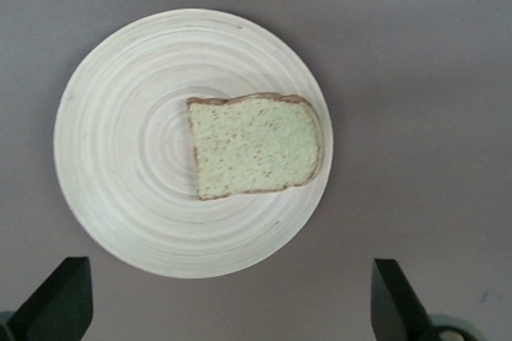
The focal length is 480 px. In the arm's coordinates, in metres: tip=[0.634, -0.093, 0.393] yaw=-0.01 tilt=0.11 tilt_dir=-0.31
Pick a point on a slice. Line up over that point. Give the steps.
Slice: at (256, 144)
Going straight down, the gripper lands at: (219, 126)
Offset right in the image ≈ 0.039 m
Offset up in the image ≈ -0.021 m
Image right, in the arm's axes = (cos(yaw), sin(yaw)) = (cos(-0.01), sin(-0.01)) = (1.000, -0.010)
Image up, in the arm's axes = (-sin(yaw), cos(yaw)) = (0.010, 1.000)
Move = offset right × image right + offset up × image up = 0.039 × (1.000, -0.010) + (-0.021) × (0.010, 1.000) = (0.039, -0.021) m
Goal = tip + move = (0.634, -0.093) + (0.039, -0.021) = (0.673, -0.114) m
Distance to move = √(0.039² + (-0.021)²) = 0.044 m
Lined up before moving (within 0.02 m)? 0.044 ≥ 0.02, so no
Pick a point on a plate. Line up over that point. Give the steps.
Plate: at (123, 144)
Going straight down, the gripper lands at: (219, 126)
Offset right in the image ≈ -0.106 m
Offset up in the image ≈ -0.019 m
Image right, in the arm's axes = (cos(yaw), sin(yaw)) = (cos(-0.01), sin(-0.01)) = (1.000, -0.010)
Image up, in the arm's axes = (-sin(yaw), cos(yaw)) = (0.010, 1.000)
Move = offset right × image right + offset up × image up = -0.106 × (1.000, -0.010) + (-0.019) × (0.010, 1.000) = (-0.106, -0.018) m
Goal = tip + move = (0.634, -0.093) + (-0.106, -0.018) = (0.528, -0.111) m
Distance to move = √((-0.106)² + (-0.018)²) = 0.108 m
Lined up before moving (within 0.02 m)? 0.108 ≥ 0.02, so no
